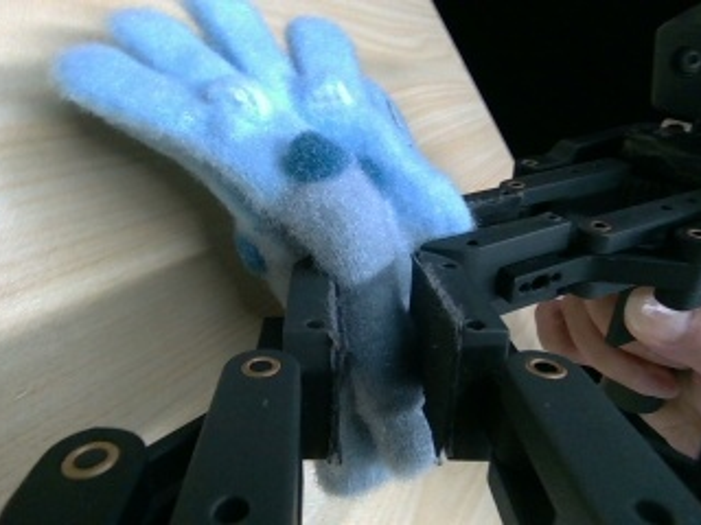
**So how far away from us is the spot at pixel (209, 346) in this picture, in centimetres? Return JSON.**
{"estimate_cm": 11.9}

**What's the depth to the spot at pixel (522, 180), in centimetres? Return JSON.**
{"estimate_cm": 15.6}

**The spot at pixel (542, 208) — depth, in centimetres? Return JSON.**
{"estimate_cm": 15.6}

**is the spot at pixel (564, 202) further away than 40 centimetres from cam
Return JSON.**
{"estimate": false}

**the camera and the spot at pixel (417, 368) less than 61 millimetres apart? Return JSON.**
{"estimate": false}

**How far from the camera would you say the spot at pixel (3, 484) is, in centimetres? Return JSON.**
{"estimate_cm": 7.8}

